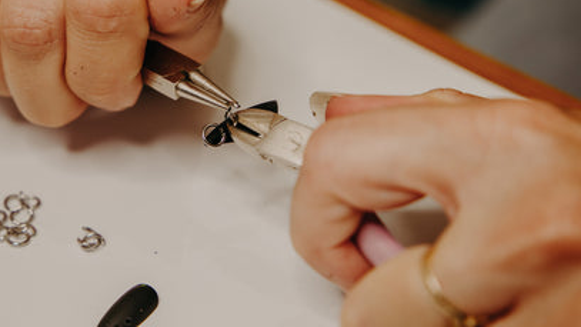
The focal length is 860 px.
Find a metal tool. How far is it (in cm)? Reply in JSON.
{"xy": [286, 153], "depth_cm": 21.4}
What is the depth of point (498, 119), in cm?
18.3
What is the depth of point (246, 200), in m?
0.246
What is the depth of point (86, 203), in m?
0.244
